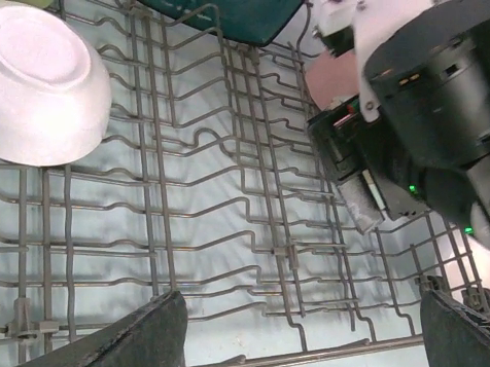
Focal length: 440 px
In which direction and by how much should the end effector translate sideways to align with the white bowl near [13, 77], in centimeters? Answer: Best guess: 17.1 cm left.
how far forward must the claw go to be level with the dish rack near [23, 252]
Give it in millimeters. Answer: 95 mm or so.
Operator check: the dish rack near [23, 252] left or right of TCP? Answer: left
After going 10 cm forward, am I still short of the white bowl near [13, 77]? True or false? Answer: True.
